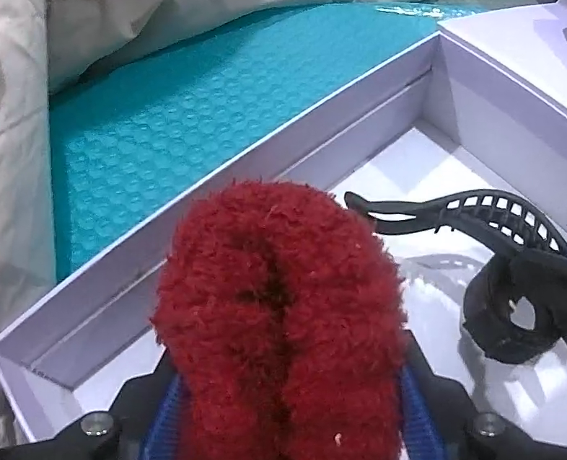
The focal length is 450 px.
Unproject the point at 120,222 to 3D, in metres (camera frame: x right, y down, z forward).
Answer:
(-0.070, -0.003, 0.182)

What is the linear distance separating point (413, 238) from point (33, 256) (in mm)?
155

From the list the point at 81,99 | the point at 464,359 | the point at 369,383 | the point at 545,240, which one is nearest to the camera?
the point at 369,383

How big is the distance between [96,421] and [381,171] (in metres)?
0.172

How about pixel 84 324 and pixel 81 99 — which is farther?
pixel 81 99

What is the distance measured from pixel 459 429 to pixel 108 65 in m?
0.203

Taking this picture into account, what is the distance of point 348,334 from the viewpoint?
100mm

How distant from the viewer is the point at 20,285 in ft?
0.421

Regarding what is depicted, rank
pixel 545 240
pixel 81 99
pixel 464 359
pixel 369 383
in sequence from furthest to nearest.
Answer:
pixel 81 99
pixel 464 359
pixel 545 240
pixel 369 383

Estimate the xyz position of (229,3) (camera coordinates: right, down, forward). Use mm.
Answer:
(-27, -111, 197)

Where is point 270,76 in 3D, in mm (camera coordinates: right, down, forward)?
(-6, -75, 209)

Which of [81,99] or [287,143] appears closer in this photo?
[287,143]

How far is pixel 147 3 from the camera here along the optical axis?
176 millimetres

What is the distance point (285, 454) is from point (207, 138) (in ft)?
0.463

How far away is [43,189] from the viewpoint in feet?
0.469

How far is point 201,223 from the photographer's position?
11.2cm

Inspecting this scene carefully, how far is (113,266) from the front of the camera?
13.6 cm

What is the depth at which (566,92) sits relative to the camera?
164 millimetres

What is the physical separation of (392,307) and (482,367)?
0.288 ft

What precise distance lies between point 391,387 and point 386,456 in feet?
0.057

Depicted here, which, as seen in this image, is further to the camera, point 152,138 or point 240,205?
point 152,138

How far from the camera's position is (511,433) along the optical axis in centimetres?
7.0

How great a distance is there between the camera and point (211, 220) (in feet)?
0.363
